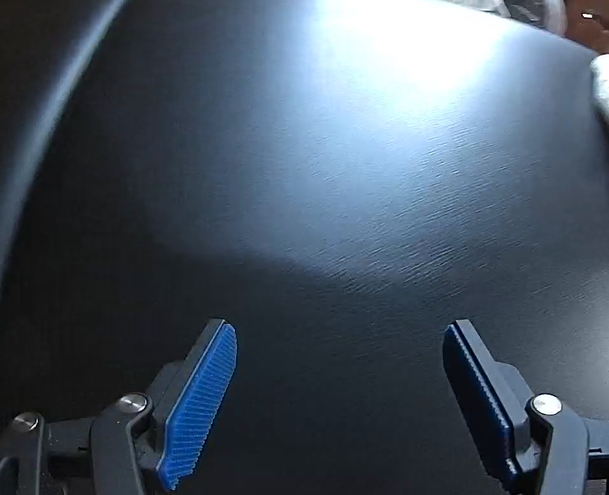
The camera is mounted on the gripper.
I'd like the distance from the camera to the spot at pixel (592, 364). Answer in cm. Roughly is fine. 17
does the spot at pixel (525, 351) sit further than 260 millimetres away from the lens No
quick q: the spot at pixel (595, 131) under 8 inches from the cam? No
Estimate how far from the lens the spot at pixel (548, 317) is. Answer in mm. 183
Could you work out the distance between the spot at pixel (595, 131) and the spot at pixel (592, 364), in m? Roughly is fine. 0.22
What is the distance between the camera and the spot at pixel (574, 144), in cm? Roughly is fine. 25
